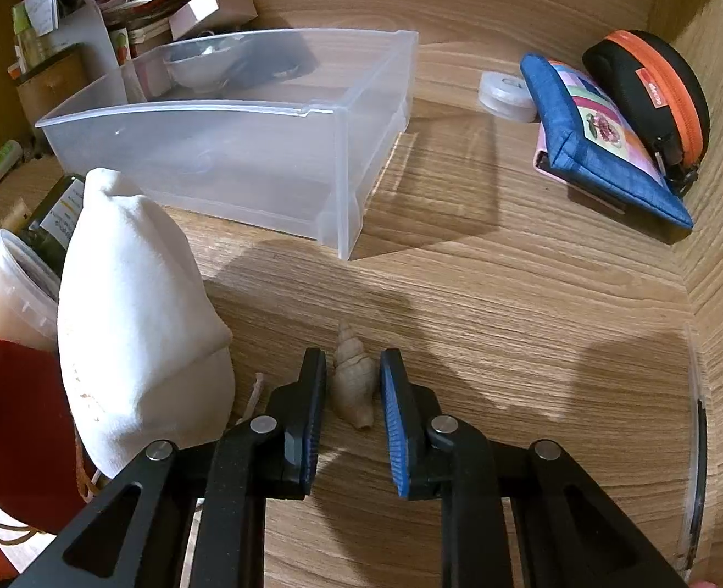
depth reading for point (624, 322) - 147 millimetres.
spatial distance point (222, 78) to point (171, 108) - 197 millimetres.
point (222, 78) distance from viewpoint - 260 millimetres.
